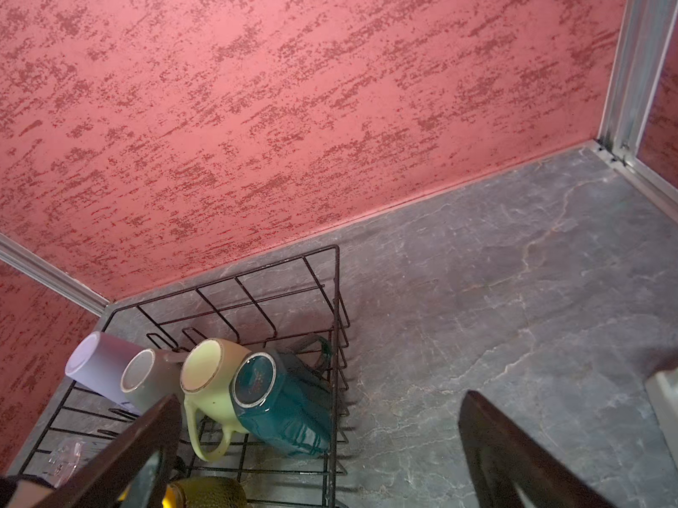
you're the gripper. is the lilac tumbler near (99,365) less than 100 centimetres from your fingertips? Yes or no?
yes
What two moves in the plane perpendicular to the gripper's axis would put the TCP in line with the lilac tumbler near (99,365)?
left 29.8 centimetres / down 21.9 centimetres
